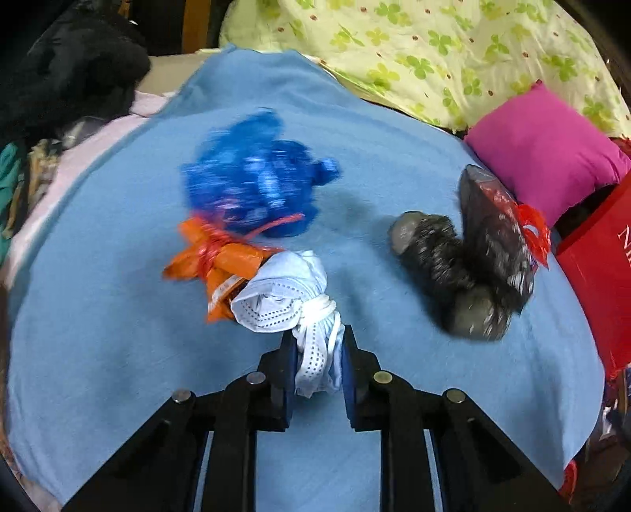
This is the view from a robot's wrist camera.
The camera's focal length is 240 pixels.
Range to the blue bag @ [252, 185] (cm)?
13.2
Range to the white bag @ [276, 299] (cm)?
10.5
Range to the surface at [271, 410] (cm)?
6.5
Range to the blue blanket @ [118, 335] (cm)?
11.1
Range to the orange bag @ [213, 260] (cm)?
12.2
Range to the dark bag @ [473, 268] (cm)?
14.3
